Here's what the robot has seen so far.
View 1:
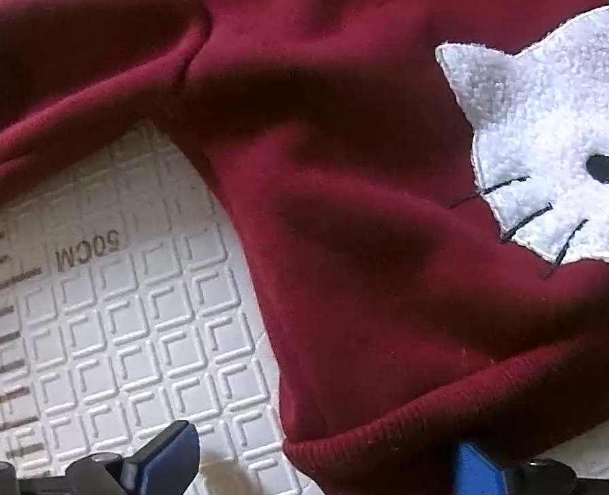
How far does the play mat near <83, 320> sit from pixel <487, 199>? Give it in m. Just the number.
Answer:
0.151
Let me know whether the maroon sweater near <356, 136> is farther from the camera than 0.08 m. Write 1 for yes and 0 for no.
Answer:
1
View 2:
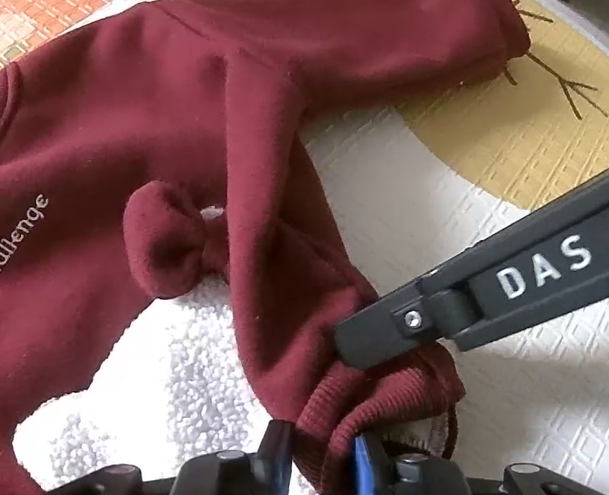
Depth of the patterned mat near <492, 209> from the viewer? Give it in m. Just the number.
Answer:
0.265
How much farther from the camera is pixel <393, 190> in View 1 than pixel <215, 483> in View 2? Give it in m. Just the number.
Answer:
0.083
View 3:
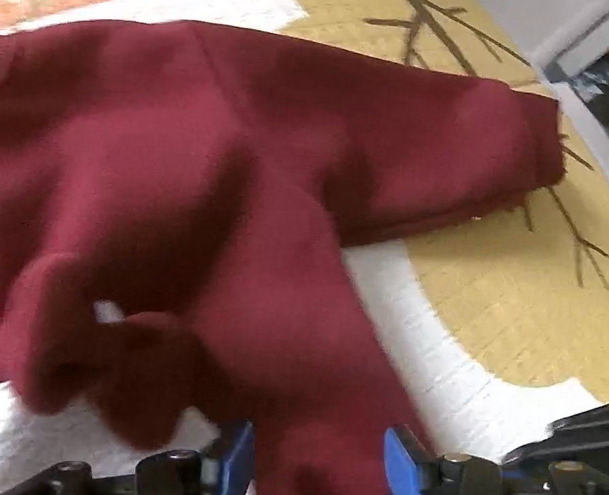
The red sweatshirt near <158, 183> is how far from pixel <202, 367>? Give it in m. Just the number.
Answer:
0.070
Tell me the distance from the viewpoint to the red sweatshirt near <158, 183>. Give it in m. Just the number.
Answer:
0.184
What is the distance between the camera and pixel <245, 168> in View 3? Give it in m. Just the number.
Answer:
0.204
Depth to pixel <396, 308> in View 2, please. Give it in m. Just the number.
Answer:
0.144
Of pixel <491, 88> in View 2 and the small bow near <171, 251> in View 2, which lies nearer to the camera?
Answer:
small bow near <171, 251> in View 2
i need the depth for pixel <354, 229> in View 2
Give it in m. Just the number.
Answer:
0.242
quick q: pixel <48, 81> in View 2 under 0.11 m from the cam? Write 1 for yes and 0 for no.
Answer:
0
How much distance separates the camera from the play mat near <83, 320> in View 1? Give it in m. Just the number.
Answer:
0.172
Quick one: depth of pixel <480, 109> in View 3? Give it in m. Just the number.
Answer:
0.289
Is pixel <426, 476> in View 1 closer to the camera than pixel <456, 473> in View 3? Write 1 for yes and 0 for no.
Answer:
0
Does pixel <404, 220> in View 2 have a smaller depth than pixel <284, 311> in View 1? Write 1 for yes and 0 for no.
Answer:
0
